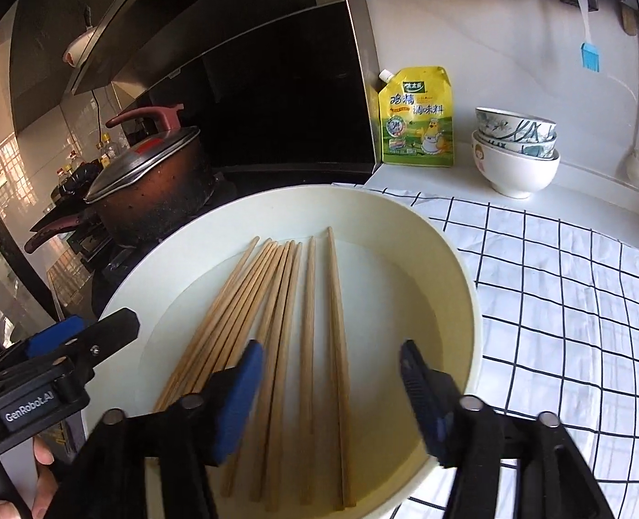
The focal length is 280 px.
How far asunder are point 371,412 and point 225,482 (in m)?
0.105

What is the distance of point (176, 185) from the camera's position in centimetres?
30.4

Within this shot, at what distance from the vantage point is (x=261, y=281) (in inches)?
10.13

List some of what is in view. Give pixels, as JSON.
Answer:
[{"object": "checked cloth", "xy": [582, 313]}]

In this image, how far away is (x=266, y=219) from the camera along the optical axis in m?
0.290

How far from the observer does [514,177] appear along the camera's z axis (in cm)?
28.9

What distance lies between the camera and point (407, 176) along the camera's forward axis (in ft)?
1.378

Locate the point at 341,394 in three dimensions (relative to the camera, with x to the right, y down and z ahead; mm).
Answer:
(13, 86, 164)

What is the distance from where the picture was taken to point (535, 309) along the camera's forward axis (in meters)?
0.195

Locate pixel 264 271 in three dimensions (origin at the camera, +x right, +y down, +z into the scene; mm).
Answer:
(-53, 11, 267)

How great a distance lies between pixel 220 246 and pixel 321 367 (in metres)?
0.178

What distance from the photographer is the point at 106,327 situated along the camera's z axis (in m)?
0.111

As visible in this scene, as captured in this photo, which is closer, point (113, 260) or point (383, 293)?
point (383, 293)

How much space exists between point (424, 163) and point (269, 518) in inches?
19.40

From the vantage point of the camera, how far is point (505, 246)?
0.834 feet

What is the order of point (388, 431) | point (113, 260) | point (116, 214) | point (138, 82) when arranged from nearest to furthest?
point (388, 431), point (116, 214), point (113, 260), point (138, 82)

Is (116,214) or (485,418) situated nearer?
(485,418)

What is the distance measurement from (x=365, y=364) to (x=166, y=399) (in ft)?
0.520
